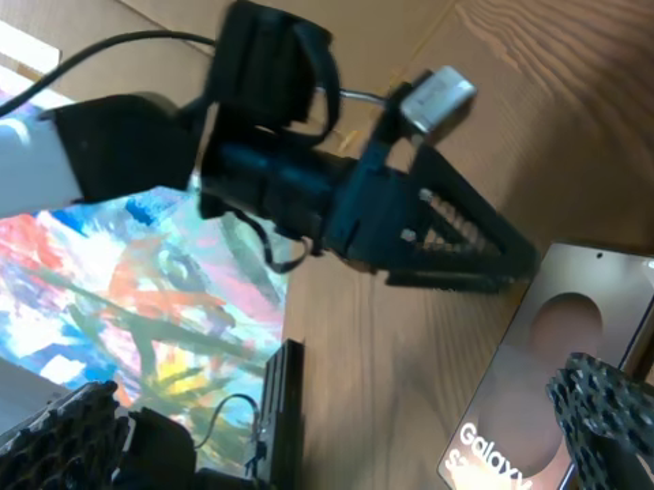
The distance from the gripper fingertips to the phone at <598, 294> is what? Around 19.4 cm.
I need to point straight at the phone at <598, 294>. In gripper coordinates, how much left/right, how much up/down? Right: 14.2 cm and down: 4.6 cm.
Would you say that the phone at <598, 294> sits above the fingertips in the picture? Yes.
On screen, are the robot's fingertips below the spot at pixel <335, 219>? Yes.
